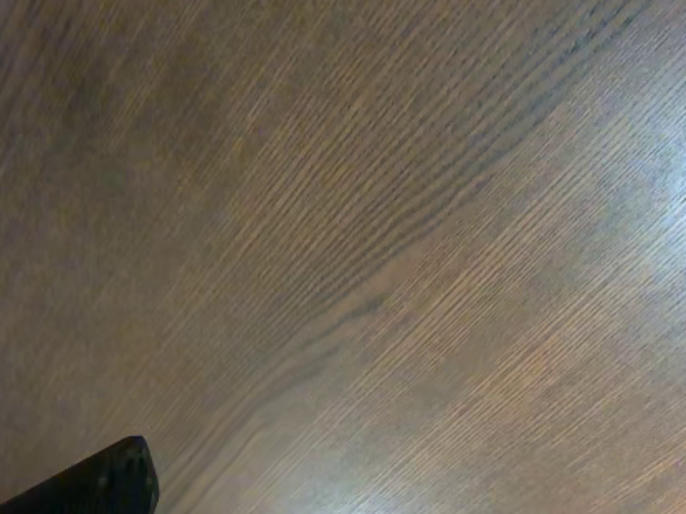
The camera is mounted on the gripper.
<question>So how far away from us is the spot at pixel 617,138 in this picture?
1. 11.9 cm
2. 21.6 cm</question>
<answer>2</answer>
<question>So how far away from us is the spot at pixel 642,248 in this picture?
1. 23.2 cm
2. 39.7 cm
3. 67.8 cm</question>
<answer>1</answer>
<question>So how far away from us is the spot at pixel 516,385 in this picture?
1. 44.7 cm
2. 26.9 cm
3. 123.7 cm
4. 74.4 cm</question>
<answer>2</answer>
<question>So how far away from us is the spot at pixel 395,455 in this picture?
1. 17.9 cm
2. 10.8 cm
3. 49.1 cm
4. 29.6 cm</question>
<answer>4</answer>
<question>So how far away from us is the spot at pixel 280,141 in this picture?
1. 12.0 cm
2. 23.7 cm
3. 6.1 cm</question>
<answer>2</answer>
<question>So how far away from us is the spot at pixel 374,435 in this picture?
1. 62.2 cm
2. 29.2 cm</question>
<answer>2</answer>
